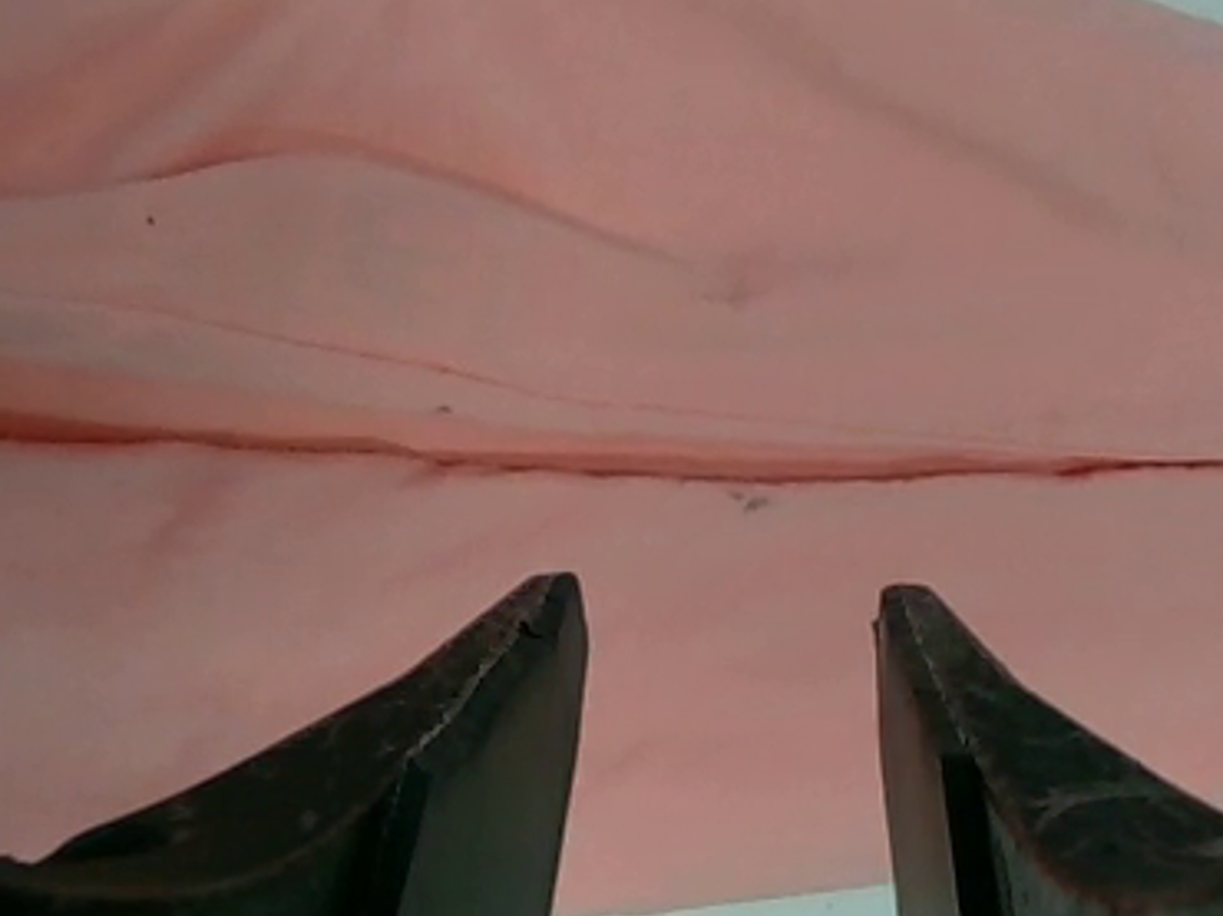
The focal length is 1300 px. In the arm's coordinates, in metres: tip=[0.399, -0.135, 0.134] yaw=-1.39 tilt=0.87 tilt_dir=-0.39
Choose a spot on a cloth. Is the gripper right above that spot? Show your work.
Cloth: at (322, 203)
Spot straight below the gripper: (426, 464)
Gap right in the image ≈ -0.016 m
Gap up in the image ≈ 0.048 m
Image right, in the arm's axes = (cos(yaw), sin(yaw)) = (cos(-1.39), sin(-1.39)) = (0.180, -0.984)
Image up, in the arm's axes = (-sin(yaw), cos(yaw)) = (0.984, 0.180)
Move = gap right · image right + gap up · image up = -0.016 · (0.180, -0.984) + 0.048 · (0.984, 0.180) = (0.044, 0.024) m
New position = tip + move = (0.399, -0.135) + (0.044, 0.024) = (0.443, -0.111) m
Length of the move = √(0.044² + 0.024²) = 0.050 m
Lined up (within 0.02 m)? 0.050 ≥ 0.02, so no
